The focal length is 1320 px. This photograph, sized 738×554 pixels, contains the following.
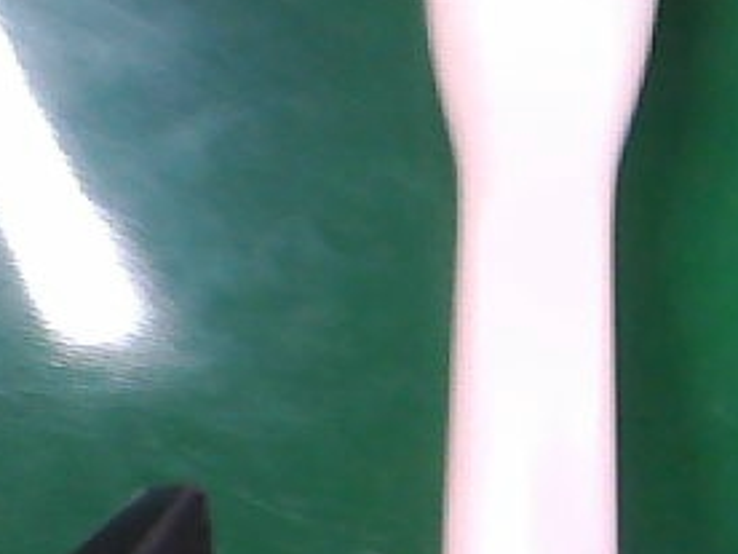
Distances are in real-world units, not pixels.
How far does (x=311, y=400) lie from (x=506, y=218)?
7.8 cm

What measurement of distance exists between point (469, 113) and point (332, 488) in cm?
8.8

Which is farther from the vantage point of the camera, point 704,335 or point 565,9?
point 704,335

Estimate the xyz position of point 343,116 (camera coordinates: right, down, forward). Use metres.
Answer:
(-0.005, -0.031, 0.260)

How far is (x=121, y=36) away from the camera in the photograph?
263 millimetres

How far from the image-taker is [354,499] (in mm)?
256

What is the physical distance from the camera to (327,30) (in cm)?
26.2

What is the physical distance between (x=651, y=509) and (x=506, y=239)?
0.286 feet

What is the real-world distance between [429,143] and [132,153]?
0.057 metres

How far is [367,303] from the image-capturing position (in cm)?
25.8

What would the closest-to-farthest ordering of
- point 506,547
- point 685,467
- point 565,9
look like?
point 506,547 → point 565,9 → point 685,467

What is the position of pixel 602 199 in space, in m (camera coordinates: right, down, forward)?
(0.035, -0.012, 0.197)

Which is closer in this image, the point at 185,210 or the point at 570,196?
the point at 570,196

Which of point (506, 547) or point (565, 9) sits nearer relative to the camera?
point (506, 547)

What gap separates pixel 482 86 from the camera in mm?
201

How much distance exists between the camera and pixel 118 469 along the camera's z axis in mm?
258

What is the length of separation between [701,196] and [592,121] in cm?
6.9

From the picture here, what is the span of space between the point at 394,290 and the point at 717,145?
0.071 m

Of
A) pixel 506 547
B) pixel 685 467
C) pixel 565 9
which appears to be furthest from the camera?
pixel 685 467

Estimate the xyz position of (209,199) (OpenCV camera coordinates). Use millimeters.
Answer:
(-30, -15, 260)

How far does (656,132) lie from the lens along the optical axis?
0.259m

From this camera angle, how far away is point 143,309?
26.0cm

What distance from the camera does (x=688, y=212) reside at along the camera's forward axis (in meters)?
0.258
